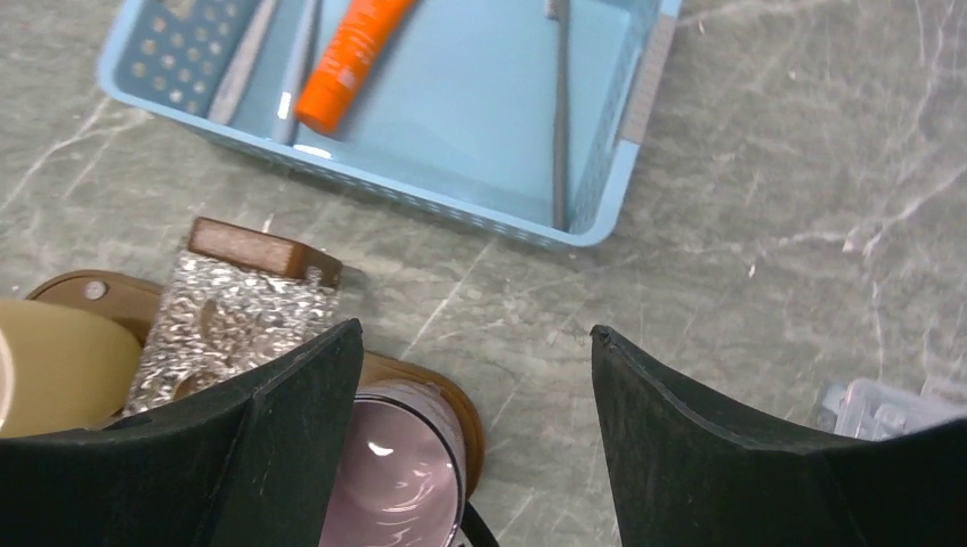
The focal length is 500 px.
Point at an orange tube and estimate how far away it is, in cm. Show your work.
Location: (378, 23)
Opposite edges: (330, 44), (369, 68)
Apparent size = sqrt((369 - 330)^2 + (68 - 44)^2) = 46 px
Physical size: about 2.9 cm
Distance = focal length * physical size / apparent size = 500 * 2.9 / 46 = 31.5 cm
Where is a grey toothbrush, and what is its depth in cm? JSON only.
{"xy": [562, 120], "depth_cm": 35.3}
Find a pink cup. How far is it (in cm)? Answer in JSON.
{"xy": [397, 498], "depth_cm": 29.1}
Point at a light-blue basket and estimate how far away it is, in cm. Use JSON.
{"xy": [441, 141], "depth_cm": 35.2}
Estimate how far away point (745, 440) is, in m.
0.06
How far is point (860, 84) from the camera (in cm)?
37.1
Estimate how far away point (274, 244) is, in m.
0.25
